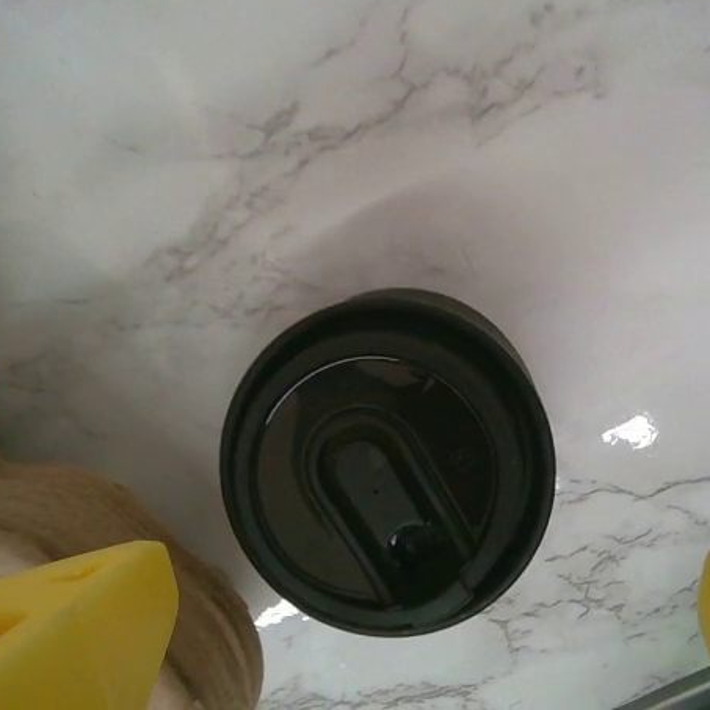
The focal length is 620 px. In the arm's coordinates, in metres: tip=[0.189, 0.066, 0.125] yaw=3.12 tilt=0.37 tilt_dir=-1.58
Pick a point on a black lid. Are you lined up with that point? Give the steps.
Black lid: pixel (391, 463)
Going straight down, the gripper lands at: (439, 451)
Error right in the picture: about -0.013 m
Error up in the picture: about -0.003 m
Picture right, in the arm's axes = (cos(yaw), sin(yaw)) = (cos(3.12), sin(3.12)) = (-1.000, 0.022)
Picture up, in the arm's axes = (-sin(yaw), cos(yaw)) = (-0.022, -1.000)
Move = error right * picture right + error up * picture up = -0.013 * (-1.000, 0.022) + (-0.003) * (-0.022, -1.000) = (0.013, 0.003) m
Target = tip + move = (0.189, 0.066) + (0.013, 0.003) = (0.202, 0.069) m
Distance to move = sqrt(0.013^2 + 0.003^2) = 0.013 m
Lined up (within 0.02 m)? 0.013 < 0.02, so yes
